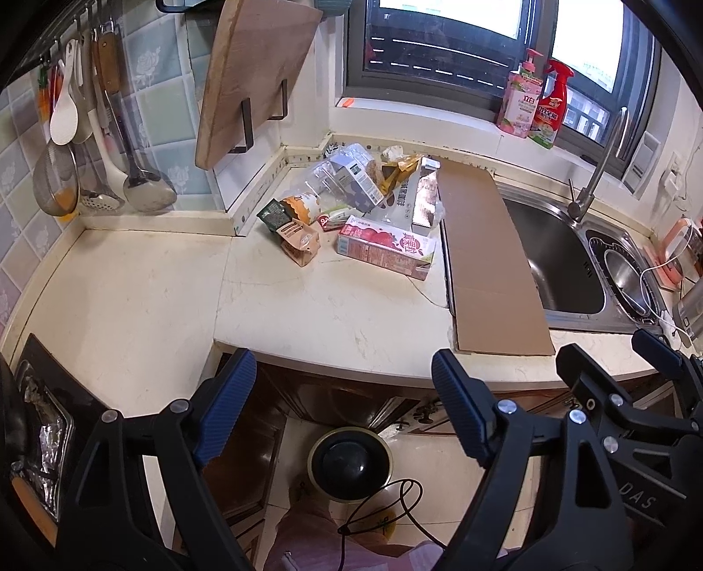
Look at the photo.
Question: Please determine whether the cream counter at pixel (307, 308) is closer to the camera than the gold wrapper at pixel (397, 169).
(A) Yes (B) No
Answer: A

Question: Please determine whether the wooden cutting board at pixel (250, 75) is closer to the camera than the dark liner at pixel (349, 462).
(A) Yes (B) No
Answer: A

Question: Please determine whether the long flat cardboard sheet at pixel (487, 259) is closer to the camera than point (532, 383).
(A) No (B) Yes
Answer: A

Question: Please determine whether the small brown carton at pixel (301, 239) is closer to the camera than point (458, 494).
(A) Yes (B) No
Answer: A

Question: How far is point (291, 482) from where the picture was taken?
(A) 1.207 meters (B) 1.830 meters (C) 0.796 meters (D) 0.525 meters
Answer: C

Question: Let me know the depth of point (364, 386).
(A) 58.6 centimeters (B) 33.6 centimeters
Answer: B

